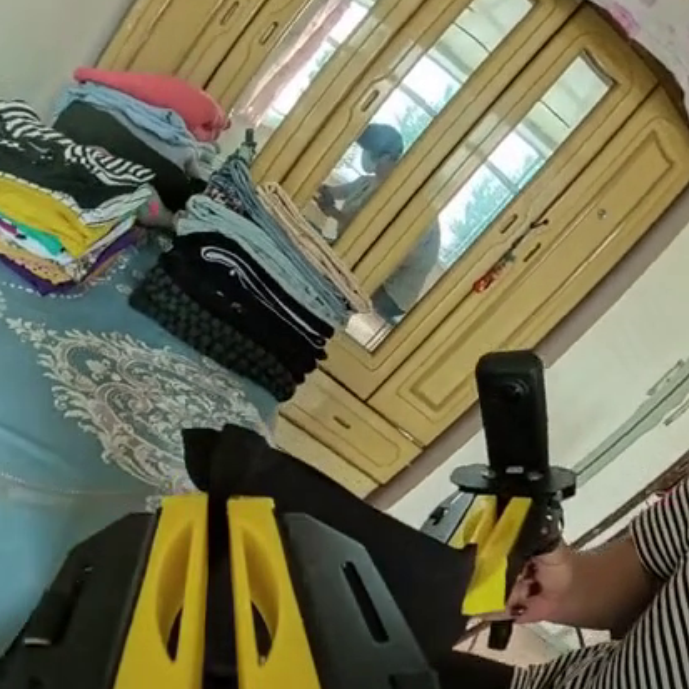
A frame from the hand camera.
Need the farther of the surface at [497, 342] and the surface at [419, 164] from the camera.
The surface at [497, 342].

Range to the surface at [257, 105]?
1.45 m.

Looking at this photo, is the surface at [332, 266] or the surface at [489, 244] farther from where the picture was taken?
The surface at [489, 244].

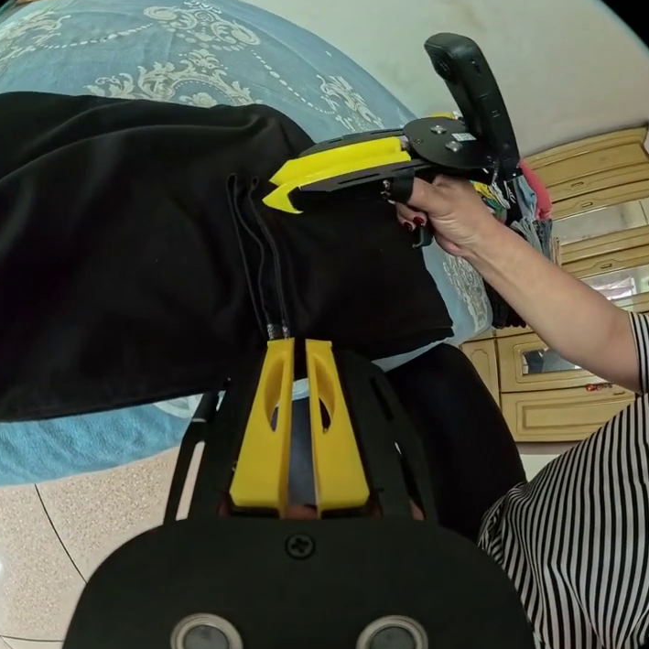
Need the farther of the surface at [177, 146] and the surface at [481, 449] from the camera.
The surface at [481, 449].

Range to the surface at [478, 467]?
0.32 m.

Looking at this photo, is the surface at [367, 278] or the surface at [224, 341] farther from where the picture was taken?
The surface at [367, 278].

